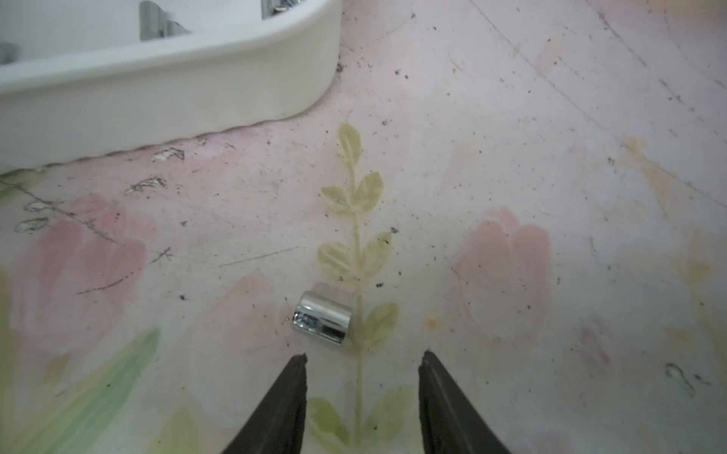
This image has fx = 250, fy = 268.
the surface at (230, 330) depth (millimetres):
127
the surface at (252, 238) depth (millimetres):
136
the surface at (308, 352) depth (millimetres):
127
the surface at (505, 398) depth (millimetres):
128
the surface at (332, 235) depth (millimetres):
139
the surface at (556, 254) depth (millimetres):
144
